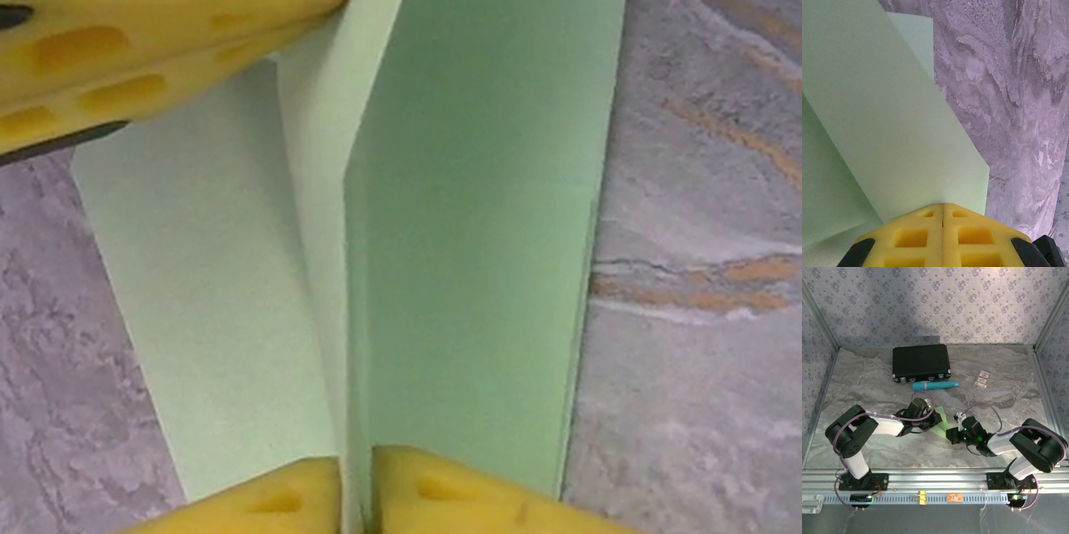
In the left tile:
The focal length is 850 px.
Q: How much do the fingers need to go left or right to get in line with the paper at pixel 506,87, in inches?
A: Roughly 0.7 inches right for the paper at pixel 506,87.
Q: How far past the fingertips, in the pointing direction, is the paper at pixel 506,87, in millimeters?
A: Roughly 30 millimeters ahead of the tips.
